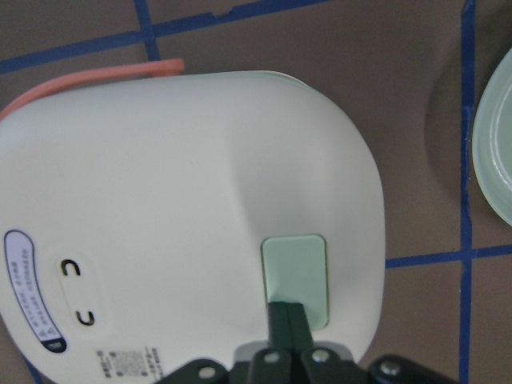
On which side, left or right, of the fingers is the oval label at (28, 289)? left
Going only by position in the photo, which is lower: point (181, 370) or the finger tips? point (181, 370)
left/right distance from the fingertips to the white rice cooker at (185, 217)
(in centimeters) left 4.0 centimeters
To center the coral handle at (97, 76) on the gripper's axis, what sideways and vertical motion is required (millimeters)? left 88 millimeters, up 112 millimeters
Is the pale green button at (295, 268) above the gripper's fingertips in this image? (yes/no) yes
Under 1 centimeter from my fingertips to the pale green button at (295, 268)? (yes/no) no
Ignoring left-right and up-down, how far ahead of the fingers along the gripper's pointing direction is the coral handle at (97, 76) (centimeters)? ~2.6 centimeters
